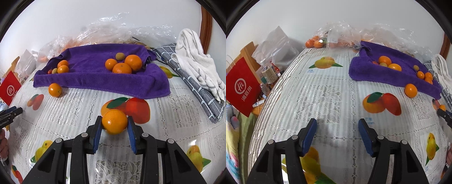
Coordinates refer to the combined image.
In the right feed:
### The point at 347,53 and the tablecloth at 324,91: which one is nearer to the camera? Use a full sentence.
Measured from the camera, the closer of the point at 347,53 and the tablecloth at 324,91 is the tablecloth at 324,91.

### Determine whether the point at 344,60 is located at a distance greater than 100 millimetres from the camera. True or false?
True.

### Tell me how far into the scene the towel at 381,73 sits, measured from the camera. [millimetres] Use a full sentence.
In camera coordinates, the towel at 381,73 has a depth of 165 millimetres.

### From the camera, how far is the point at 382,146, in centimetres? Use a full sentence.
The camera sees the point at 382,146 at a depth of 6.0 centimetres.

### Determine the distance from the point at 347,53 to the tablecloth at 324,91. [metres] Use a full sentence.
The point at 347,53 and the tablecloth at 324,91 sit about 0.188 metres from each other.

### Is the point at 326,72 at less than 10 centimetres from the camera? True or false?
False.

